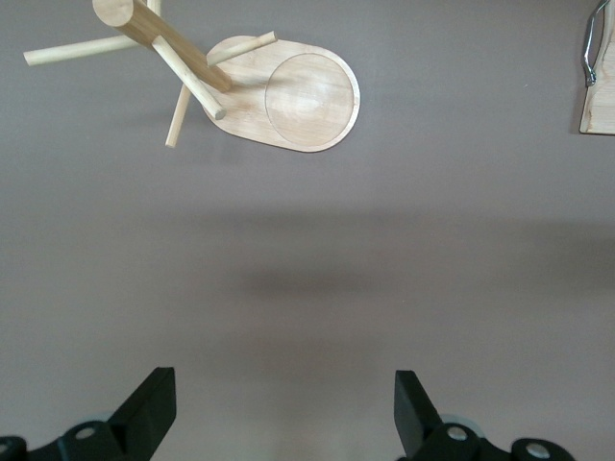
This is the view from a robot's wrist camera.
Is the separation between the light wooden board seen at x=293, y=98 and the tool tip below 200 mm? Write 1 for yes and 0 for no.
0
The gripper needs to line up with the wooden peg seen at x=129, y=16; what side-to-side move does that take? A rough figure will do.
Left by 98 mm
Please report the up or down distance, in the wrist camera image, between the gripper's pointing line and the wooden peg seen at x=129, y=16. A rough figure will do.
Up by 187 mm
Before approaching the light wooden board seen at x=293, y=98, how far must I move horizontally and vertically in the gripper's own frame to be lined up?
Left by 13 mm and up by 215 mm
